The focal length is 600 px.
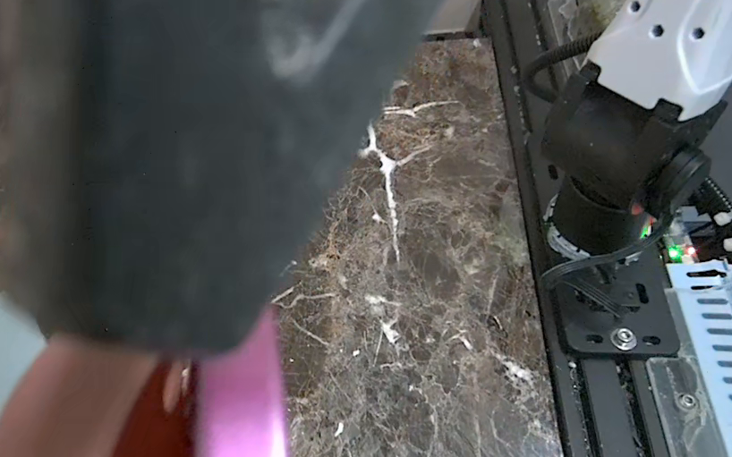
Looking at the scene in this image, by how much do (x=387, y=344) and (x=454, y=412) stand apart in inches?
2.54

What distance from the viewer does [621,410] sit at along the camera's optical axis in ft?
1.459

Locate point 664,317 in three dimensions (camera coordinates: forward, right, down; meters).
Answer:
(0.474, 0.197, 0.058)

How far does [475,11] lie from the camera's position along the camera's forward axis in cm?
72.0

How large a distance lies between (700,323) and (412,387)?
7.89 inches

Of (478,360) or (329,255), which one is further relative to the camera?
(329,255)

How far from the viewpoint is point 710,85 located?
37.4 centimetres

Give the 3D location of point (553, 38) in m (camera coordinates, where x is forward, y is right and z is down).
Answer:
(0.657, 0.174, -0.175)

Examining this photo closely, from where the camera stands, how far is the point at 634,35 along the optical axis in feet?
1.228

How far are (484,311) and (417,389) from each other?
3.14 inches

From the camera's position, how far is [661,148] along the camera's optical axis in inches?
15.51

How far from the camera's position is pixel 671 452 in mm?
427

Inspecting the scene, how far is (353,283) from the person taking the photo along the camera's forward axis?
500mm

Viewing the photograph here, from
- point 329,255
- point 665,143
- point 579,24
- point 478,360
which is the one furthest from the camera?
point 579,24

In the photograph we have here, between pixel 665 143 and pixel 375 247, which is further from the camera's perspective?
pixel 375 247

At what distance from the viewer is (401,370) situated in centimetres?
45.8

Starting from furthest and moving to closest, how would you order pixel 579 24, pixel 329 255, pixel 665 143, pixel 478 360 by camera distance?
pixel 579 24 > pixel 329 255 > pixel 478 360 > pixel 665 143

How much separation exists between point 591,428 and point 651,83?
0.209m

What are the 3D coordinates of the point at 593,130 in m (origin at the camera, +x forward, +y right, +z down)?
(0.411, 0.132, -0.056)

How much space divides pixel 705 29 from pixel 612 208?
0.128 m

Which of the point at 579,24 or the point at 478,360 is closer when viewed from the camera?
the point at 478,360

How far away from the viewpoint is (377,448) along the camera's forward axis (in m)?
0.425

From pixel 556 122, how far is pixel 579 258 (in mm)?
107
